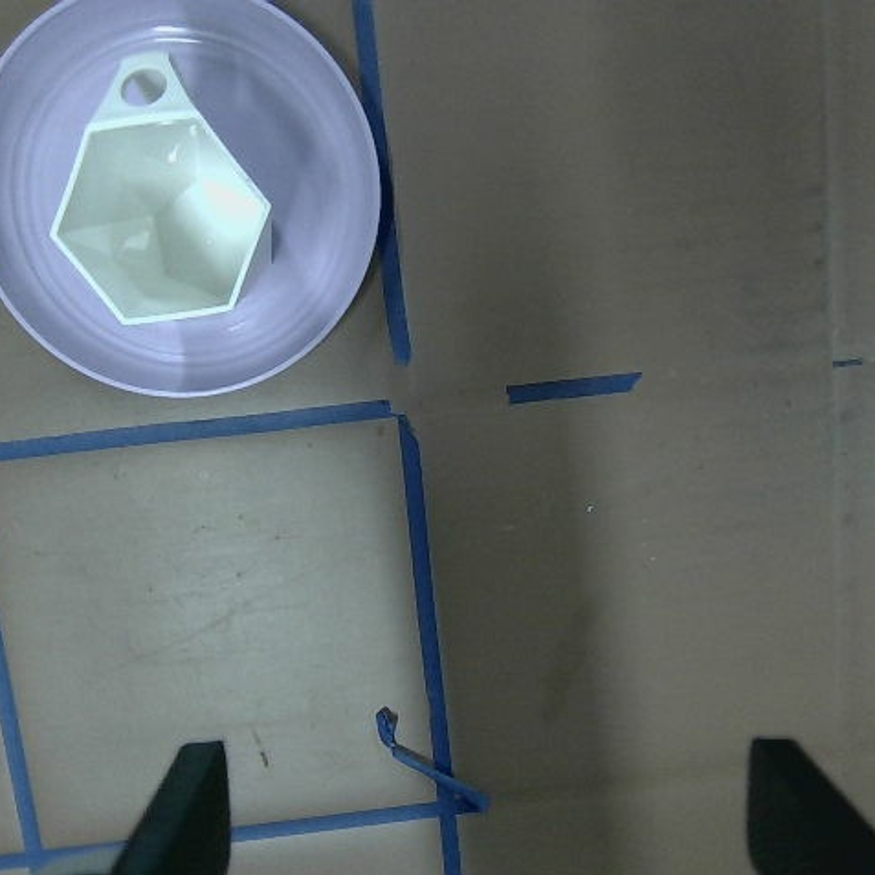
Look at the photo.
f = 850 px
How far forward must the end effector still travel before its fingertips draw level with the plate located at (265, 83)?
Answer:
28.7 cm
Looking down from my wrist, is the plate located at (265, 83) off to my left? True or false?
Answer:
True
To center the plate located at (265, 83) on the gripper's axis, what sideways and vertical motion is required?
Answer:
Left 9.4 cm and up 20.9 cm
